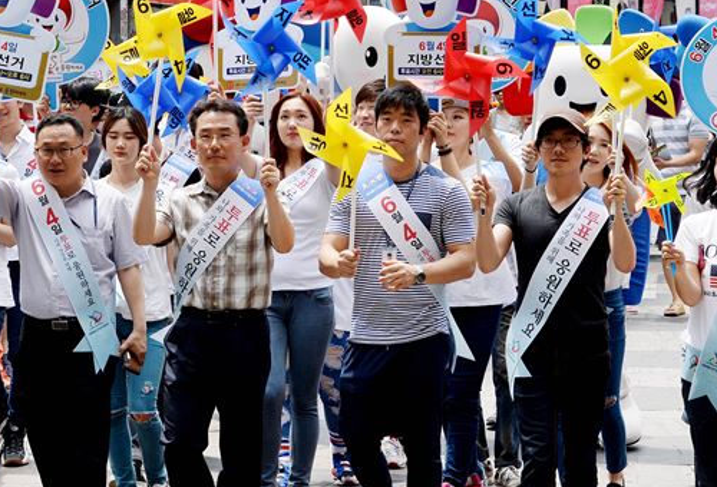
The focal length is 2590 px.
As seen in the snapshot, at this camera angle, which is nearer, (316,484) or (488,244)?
(488,244)

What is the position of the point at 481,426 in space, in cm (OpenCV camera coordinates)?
(59, 88, 1246)

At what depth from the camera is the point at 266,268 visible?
10513 mm

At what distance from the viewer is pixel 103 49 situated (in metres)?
12.6

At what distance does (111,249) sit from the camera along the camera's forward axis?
34.2ft

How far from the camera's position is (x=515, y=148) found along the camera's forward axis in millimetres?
13258

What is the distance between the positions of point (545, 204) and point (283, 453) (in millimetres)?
2803

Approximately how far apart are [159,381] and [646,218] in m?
3.07

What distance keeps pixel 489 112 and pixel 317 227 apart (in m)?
0.96

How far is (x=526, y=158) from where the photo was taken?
1160 centimetres

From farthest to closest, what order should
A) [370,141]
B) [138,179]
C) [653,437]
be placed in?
[653,437] > [138,179] > [370,141]

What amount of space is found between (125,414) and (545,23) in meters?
3.37

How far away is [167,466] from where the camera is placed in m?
10.3

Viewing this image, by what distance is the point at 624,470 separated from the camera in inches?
514

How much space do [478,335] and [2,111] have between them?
11.5 feet

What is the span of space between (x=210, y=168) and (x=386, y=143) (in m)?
0.79

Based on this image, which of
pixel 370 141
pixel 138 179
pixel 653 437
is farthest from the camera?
pixel 653 437

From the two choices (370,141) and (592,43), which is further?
(592,43)

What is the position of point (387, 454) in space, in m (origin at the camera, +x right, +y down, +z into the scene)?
(0.16, 1.13, 13.89)

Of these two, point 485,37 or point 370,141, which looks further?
point 485,37

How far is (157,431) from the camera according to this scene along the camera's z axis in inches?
468

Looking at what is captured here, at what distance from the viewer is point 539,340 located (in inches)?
409

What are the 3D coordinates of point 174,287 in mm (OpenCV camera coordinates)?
(-804, 191, 11320)
